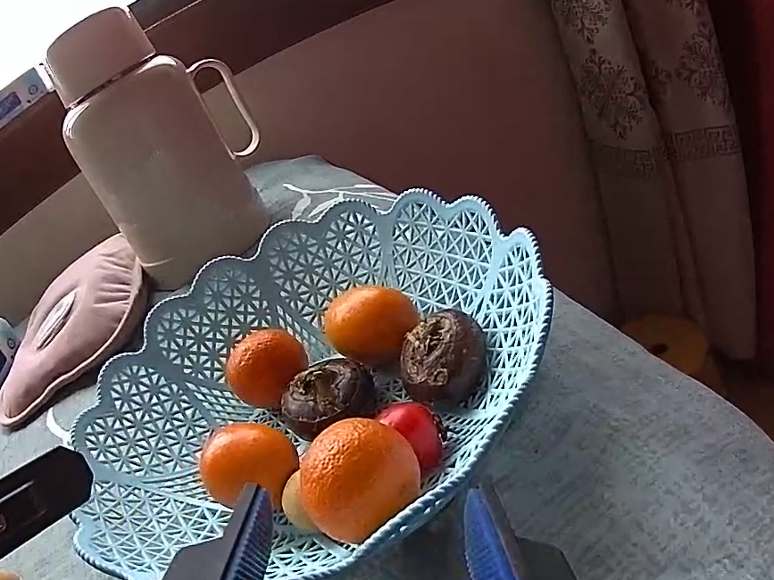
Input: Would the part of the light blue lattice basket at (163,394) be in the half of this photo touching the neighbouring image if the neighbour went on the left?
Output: Yes.
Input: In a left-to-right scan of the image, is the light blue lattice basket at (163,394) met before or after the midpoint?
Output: Before.
